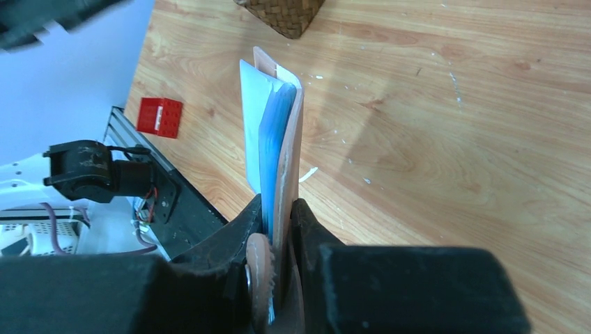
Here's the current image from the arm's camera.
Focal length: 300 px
[request] Say which is nearer to the lens: the spot at x=523, y=139 or the spot at x=64, y=239.
[reply] spot at x=523, y=139
[request] What's the camera's distance to the spot at x=77, y=104? (in meters) Number only.
[reply] 0.679
[request] What is the depth value of the spot at x=372, y=310? (in meters) Number only.
[reply] 0.030
[request] Can you measure the spot at x=372, y=310 to the spot at x=64, y=239? (in meters) Number only.
[reply] 0.994
[request] Tell me the distance from the camera to the spot at x=347, y=175. (in meters) Number only.
[reply] 0.286
[request] What's the camera's distance to the spot at x=576, y=101? (in meters) Number only.
[reply] 0.185
[request] Along the viewing direction, how far away is the spot at x=159, y=248? (in meters) Number only.
[reply] 0.506
